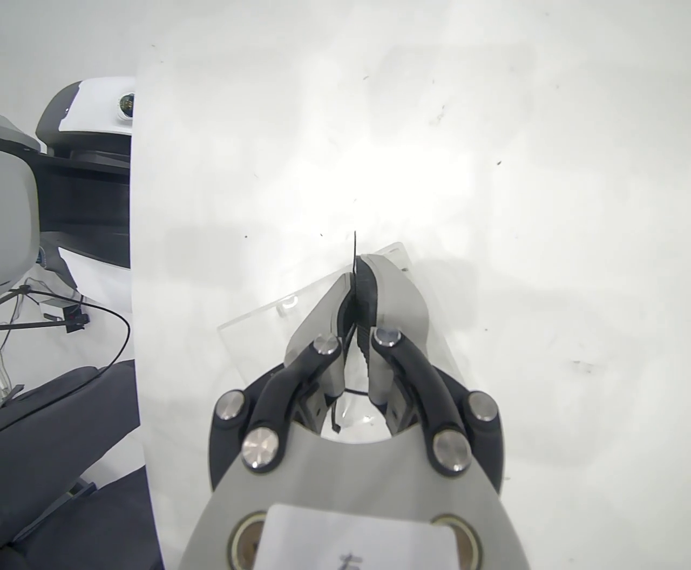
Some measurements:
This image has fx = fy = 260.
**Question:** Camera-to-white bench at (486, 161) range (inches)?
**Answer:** It's about 4.5 in away.

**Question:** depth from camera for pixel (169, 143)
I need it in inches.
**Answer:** Approximately 6.1 in.

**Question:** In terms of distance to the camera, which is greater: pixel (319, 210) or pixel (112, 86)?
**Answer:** Pixel (112, 86) is more distant.

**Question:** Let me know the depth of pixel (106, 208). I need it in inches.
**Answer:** That's 22.6 in.

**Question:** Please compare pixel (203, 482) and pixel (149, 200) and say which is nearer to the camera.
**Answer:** It's pixel (149, 200).

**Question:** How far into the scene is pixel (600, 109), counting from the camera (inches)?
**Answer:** It's about 4.0 in away.

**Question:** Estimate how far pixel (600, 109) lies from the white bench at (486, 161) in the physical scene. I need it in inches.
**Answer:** Straight line: 1.9 in.

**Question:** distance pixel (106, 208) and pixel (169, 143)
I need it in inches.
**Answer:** Estimated: 25.4 in.

